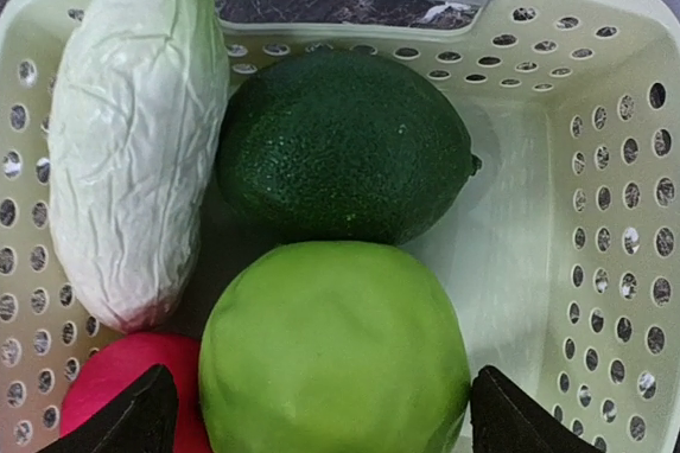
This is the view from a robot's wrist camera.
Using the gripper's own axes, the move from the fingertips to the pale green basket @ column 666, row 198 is 4 in right, 2 in up and 1 in forward.
